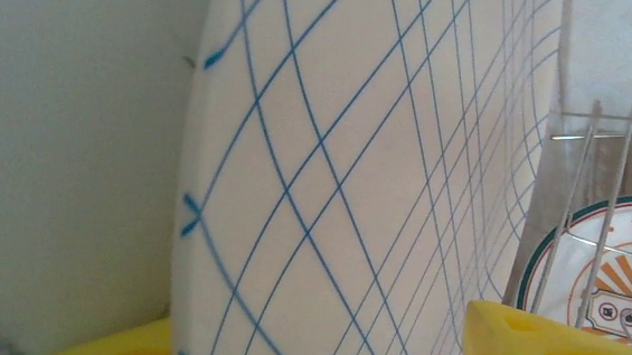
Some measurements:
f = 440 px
In the hand cam, gripper up or down to aim squarely at the pale grid-patterned plate located at (374, 84)? Reply in plain English.
Needs to go up.
how far is the pale grid-patterned plate located at (374, 84) off the gripper centerline, left or right? I need it in mm. No need to be exact. Reply in plain English.
Looks like 3 millimetres right.
The pale grid-patterned plate located at (374, 84): how far in front of the fingers, along the direction the hand points? I need it in mm. No need to be exact. Reply in plain English.
Estimated 50 millimetres.
